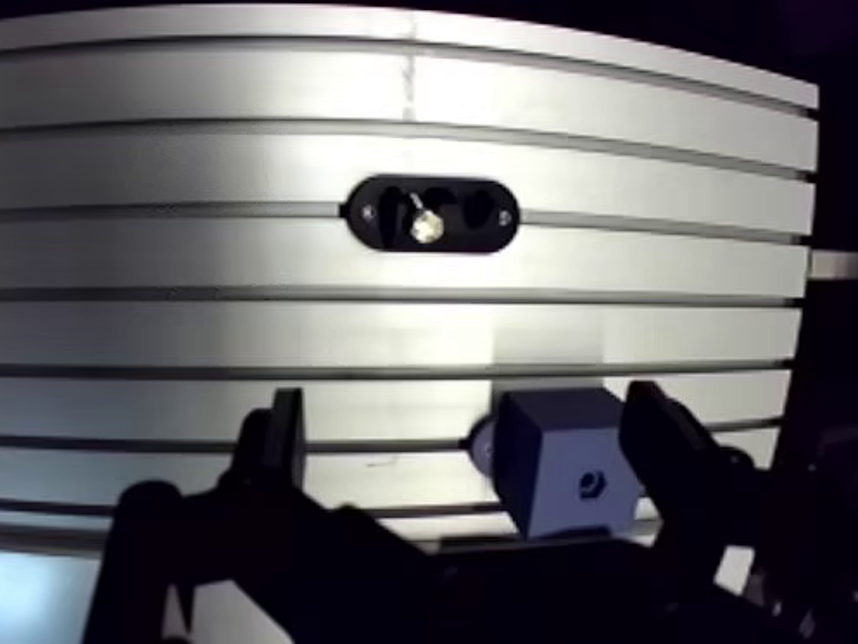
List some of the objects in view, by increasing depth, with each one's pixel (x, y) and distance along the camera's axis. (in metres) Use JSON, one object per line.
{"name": "brass metal bolt", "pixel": [427, 227], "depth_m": 0.340}
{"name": "gray cube block", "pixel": [560, 465], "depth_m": 0.361}
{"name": "black oval fixture", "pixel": [387, 213], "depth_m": 0.375}

